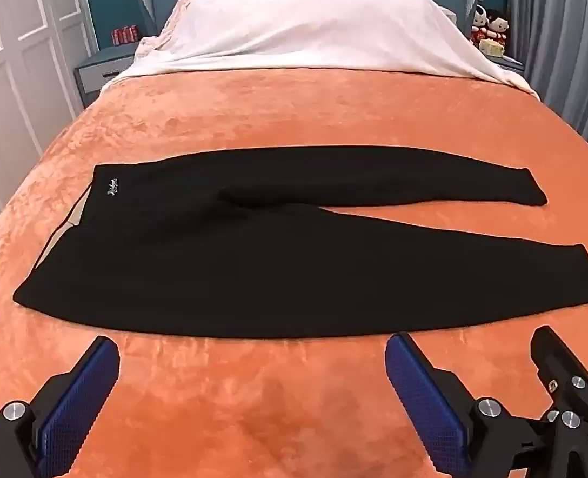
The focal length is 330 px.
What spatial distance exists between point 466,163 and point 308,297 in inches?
17.52

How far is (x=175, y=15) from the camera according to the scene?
1.195 metres

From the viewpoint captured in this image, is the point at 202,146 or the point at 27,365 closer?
the point at 27,365

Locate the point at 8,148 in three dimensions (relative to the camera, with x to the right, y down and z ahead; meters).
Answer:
(-1.229, -0.415, 1.023)

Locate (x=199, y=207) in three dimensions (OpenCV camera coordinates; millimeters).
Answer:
(-126, -43, 431)

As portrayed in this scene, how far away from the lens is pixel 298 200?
47.0cm

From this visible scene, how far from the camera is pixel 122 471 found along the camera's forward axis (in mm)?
228

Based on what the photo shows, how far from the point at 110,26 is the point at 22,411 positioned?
2330 mm

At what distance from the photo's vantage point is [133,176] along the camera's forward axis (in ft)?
1.728

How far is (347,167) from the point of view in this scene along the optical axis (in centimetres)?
53.9

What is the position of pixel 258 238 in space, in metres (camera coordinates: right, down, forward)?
(-0.045, 0.000, 0.420)

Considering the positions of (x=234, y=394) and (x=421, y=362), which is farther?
(x=234, y=394)

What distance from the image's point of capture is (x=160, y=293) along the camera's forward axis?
361 millimetres

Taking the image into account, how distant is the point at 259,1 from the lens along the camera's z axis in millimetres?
973

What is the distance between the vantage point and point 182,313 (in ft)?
1.140

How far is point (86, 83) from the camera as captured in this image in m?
1.513

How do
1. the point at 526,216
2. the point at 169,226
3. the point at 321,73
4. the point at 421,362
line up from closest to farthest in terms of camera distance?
1. the point at 421,362
2. the point at 169,226
3. the point at 526,216
4. the point at 321,73

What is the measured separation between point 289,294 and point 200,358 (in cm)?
11.9

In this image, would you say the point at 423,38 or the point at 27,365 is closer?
the point at 27,365

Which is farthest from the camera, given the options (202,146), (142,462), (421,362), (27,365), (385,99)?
(385,99)

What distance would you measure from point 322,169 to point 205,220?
0.211 meters

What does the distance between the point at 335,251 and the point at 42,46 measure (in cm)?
179.7

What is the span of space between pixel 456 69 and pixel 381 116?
0.621 m
